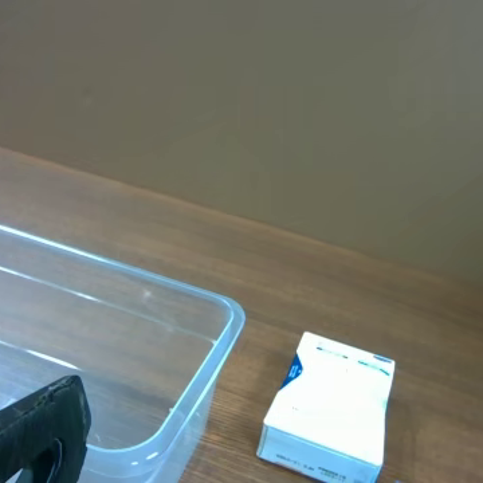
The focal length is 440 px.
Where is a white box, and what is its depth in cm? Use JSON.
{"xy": [322, 431], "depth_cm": 27.9}
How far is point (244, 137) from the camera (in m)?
0.601
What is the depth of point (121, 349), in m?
0.354
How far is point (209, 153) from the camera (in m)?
0.620
